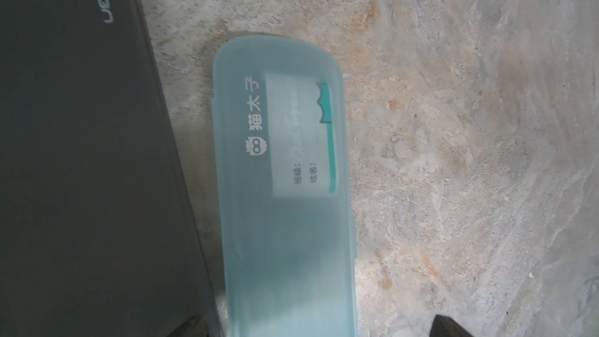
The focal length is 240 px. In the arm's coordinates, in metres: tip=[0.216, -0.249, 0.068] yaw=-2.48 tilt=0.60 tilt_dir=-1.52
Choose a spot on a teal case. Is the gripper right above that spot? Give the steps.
Teal case: pixel (284, 241)
Where the gripper would land: (294, 284)
Offset right in the image ≈ -0.005 m
Offset up in the image ≈ 0.023 m
Image right, in the arm's axes = (cos(yaw), sin(yaw)) = (cos(-2.48), sin(-2.48)) = (-0.789, -0.614)
Image up, in the arm's axes = (-sin(yaw), cos(yaw)) = (0.614, -0.789)
Move = offset right × image right + offset up × image up = -0.005 × (-0.789, -0.614) + 0.023 × (0.614, -0.789) = (0.018, -0.015) m
New position = tip + move = (0.216, -0.249) + (0.018, -0.015) = (0.234, -0.264) m
Distance to move = √(0.018² + (-0.015)²) = 0.023 m
Lined up (within 0.02 m)? 0.023 ≥ 0.02, so no
